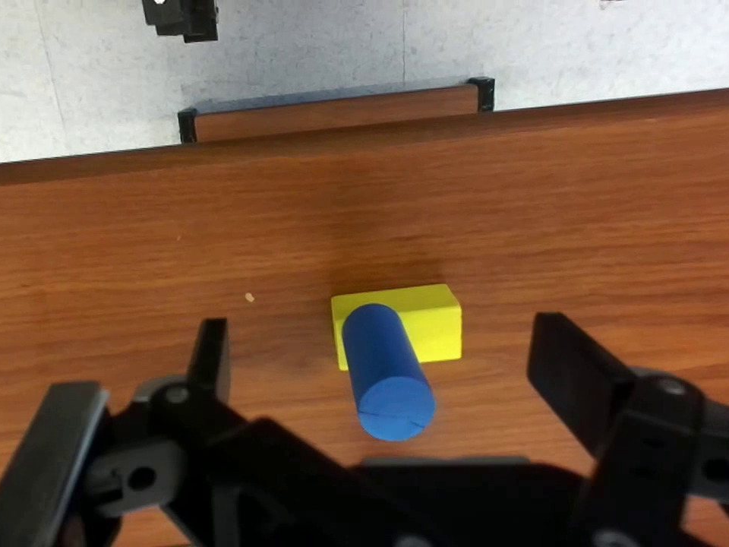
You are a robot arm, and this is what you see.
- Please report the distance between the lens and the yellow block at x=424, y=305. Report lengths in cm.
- 25.8 cm.
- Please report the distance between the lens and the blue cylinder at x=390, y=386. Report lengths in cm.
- 18.8 cm.
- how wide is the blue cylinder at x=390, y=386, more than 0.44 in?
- Yes.
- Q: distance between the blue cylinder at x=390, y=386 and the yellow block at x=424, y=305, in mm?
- 80 mm.
